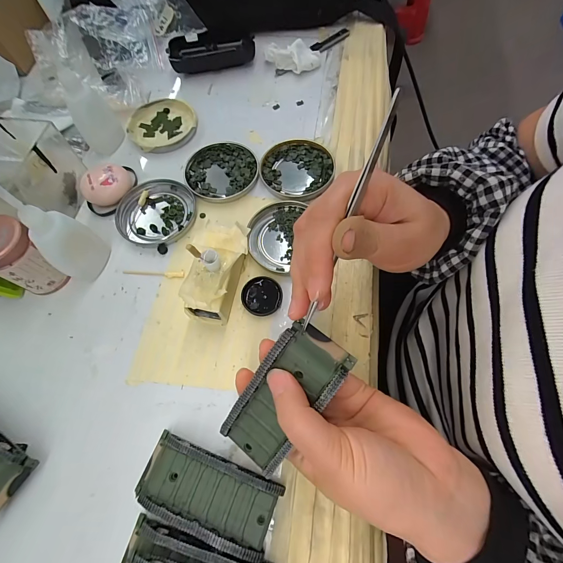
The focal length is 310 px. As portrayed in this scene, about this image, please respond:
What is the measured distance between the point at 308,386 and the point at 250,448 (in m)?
0.06

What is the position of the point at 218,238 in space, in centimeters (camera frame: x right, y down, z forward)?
(-5.5, -3.8, 26.6)

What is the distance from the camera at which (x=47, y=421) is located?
0.24m

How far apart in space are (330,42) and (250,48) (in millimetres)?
116

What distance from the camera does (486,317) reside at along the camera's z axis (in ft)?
0.66

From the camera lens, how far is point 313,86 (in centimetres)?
39.6

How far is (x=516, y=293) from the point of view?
18.4 cm

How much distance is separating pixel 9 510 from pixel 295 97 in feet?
1.57

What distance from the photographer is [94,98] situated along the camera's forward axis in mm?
321

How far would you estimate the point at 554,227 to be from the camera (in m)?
0.17

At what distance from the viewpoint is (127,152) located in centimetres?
35.8

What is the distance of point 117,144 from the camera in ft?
1.17

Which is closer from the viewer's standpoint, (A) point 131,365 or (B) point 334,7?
(A) point 131,365

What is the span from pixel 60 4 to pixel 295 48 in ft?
1.14

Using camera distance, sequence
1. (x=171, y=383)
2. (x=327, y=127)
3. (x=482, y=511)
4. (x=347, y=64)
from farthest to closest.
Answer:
(x=347, y=64) → (x=327, y=127) → (x=171, y=383) → (x=482, y=511)

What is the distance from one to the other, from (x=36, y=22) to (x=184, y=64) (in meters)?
0.22

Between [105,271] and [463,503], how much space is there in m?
0.32

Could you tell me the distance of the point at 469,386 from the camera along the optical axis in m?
0.21

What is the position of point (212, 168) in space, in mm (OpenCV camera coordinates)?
(-77, -126, 342)

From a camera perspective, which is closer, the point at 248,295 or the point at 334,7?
the point at 248,295

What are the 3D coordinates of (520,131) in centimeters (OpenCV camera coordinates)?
(23.2, -14.6, 29.6)

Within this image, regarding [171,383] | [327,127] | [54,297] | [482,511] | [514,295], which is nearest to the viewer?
[482,511]
